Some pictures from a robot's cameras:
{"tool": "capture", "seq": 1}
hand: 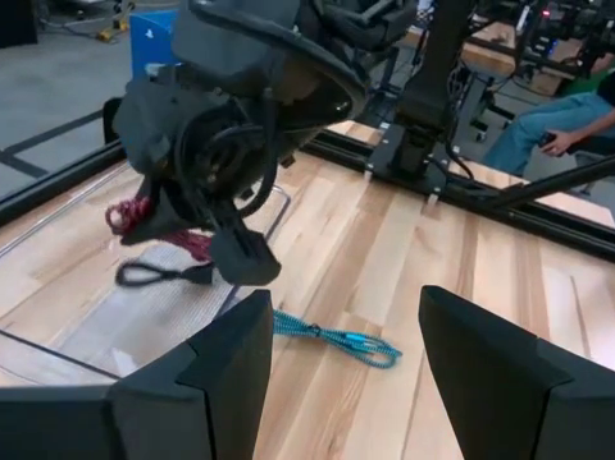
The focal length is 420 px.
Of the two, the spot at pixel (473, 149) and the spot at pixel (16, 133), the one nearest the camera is the spot at pixel (16, 133).
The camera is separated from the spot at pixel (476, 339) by 76 mm.
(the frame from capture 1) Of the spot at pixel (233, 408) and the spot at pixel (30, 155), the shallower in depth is the spot at pixel (233, 408).
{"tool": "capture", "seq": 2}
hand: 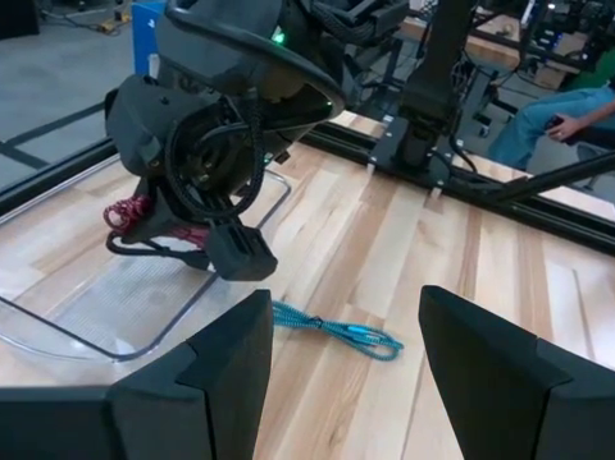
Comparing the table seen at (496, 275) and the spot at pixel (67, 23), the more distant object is the spot at pixel (67, 23).
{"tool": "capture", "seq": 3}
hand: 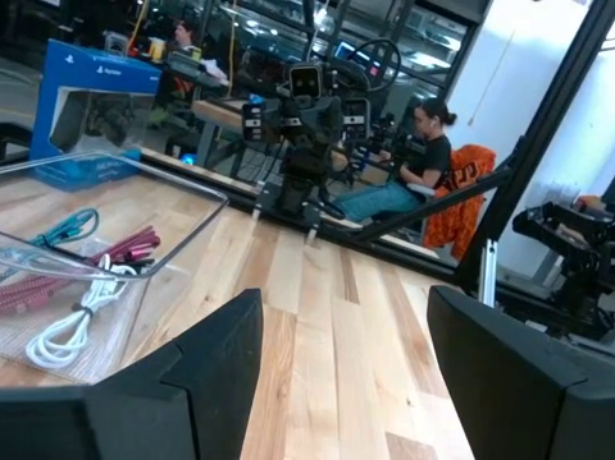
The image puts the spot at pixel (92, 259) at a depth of 398 mm.
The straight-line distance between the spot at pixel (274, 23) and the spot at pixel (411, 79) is 1565 mm.
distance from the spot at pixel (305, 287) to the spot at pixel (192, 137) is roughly 2419 mm
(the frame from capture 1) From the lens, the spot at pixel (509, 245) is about 590 mm away.
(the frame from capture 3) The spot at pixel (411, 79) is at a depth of 4541 mm.
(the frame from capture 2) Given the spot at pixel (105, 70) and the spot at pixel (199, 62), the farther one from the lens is the spot at pixel (105, 70).
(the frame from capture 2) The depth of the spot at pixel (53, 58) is 2853 mm.
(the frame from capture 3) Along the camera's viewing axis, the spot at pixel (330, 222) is 820 mm out.
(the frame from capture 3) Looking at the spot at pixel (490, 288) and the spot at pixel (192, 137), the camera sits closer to the spot at pixel (490, 288).
